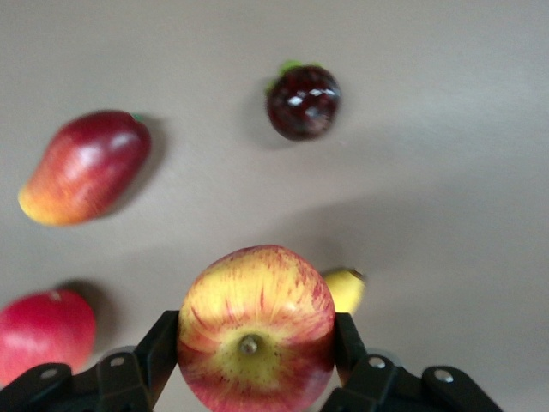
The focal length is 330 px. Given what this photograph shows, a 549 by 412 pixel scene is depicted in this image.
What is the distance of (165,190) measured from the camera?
1.016ft

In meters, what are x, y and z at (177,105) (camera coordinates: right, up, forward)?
(-0.090, 0.095, 0.301)

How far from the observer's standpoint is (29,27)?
291 mm

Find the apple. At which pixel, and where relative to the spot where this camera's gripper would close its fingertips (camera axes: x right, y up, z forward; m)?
[256,325], offset (0.002, 0.017, -0.034)

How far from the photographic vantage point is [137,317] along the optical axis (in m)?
0.32

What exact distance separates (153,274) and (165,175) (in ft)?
0.31

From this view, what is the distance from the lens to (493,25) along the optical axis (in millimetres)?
300

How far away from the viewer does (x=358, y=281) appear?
0.29 m

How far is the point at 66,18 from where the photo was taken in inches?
11.45

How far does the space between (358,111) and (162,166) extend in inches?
7.41

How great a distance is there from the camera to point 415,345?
0.33 metres

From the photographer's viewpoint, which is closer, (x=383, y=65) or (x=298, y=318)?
(x=298, y=318)

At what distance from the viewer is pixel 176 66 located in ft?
0.98

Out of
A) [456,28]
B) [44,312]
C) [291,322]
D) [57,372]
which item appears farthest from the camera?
[456,28]

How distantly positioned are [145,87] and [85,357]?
24.3cm

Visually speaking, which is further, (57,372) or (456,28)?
(456,28)

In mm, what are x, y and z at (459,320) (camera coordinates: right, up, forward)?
(183, -112, 332)

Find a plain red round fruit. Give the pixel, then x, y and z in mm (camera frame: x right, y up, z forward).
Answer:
[43,330], at (-183, -95, 258)

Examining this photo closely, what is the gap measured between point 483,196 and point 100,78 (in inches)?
14.70
